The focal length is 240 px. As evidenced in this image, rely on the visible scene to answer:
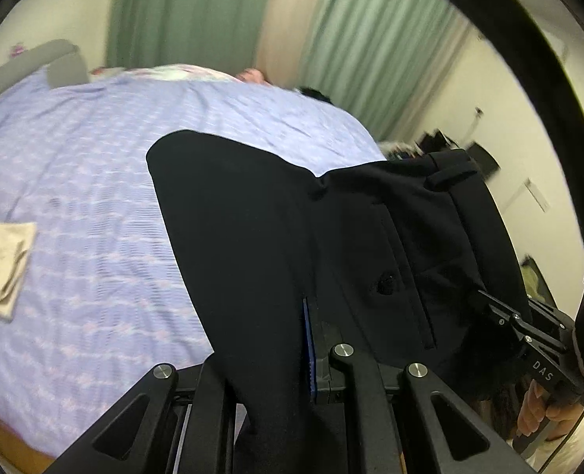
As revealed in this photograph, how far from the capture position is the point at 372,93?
6.705 feet

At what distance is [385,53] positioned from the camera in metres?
1.665

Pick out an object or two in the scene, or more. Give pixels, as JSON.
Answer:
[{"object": "beige folded cloth", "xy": [2, 263]}, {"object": "lilac flowered cover", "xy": [76, 180]}, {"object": "black pants", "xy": [277, 227]}]

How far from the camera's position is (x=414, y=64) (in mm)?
1730

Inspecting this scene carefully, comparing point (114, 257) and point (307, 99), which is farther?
point (307, 99)

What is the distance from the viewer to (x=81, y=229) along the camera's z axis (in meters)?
0.438

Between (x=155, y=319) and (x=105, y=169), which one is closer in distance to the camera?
(x=155, y=319)

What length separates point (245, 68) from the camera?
178.6 cm

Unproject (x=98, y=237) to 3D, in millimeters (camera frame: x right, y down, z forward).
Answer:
(-466, -2, 448)

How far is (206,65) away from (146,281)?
212.9 cm

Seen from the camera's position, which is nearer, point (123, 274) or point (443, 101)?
point (123, 274)

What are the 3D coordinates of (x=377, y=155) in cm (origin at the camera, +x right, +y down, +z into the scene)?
(41.9, -40.2, 109.0)

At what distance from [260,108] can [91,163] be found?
766 millimetres

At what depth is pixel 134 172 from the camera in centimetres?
57.8

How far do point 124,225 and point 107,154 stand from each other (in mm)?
330

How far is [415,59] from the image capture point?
1677mm

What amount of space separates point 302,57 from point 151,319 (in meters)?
2.249

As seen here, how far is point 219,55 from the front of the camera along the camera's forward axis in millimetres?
1638
